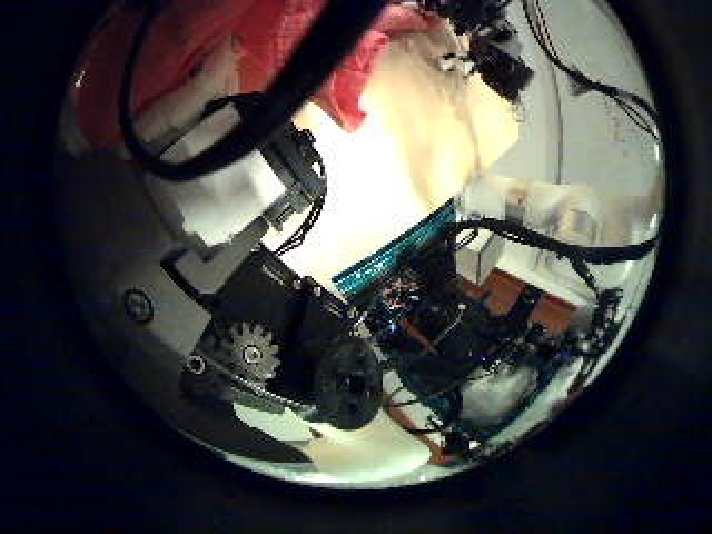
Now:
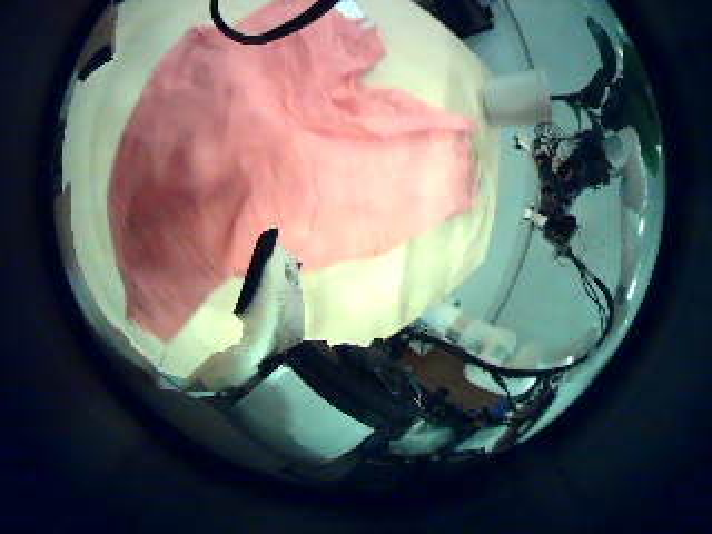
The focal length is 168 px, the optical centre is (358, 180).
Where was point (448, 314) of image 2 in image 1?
[498, 185]
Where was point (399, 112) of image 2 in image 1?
out of view
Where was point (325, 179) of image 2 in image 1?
out of view
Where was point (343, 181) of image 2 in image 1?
out of view
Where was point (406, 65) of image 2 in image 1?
out of view
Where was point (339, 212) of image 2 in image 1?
out of view
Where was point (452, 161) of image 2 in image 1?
out of view
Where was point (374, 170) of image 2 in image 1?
out of view
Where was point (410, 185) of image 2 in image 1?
out of view
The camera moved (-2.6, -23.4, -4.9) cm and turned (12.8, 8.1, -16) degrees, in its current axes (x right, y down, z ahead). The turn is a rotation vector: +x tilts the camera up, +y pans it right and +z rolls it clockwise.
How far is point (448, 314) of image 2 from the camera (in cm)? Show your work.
In image 1: (498, 185)
Lens distortion: too large to triangulate
Depth ≈ 36.2 cm
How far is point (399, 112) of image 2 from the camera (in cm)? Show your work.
In image 1: out of view, so can't triangulate
Depth ≈ 21.3 cm
